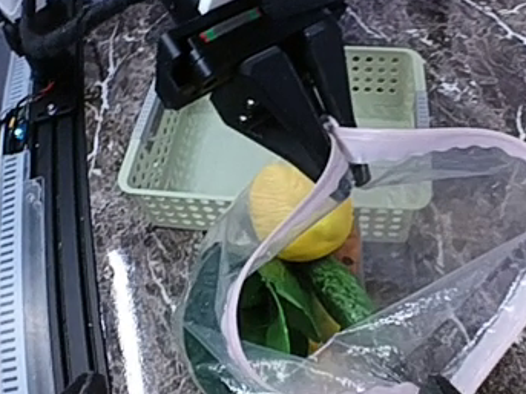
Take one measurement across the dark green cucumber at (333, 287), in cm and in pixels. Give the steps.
Actual size ≈ 2.6 cm
Edge pixels: (319, 299), (352, 273)
Apparent size = √((352 − 319)² + (299 − 273)²) = 42 px
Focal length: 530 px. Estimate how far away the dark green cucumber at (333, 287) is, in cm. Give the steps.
Depth = focal length × actual size / apparent size = 530 × 2.6 / 42 = 32.8 cm
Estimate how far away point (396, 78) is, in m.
0.59
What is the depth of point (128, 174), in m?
0.50
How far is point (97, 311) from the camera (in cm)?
49.8
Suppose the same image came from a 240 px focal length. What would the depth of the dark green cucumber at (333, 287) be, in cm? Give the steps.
Depth = focal length × actual size / apparent size = 240 × 2.6 / 42 = 14.9 cm
